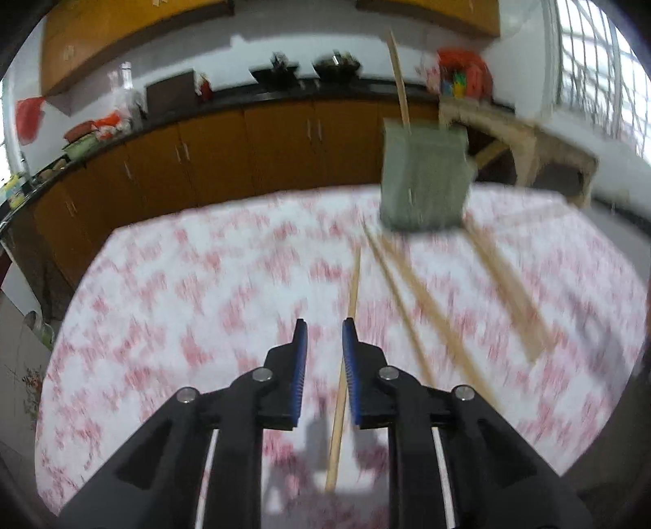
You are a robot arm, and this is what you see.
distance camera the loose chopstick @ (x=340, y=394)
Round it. roughly 18 cm
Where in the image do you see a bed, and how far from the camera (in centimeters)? not in view
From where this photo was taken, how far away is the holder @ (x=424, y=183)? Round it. roughly 29 cm
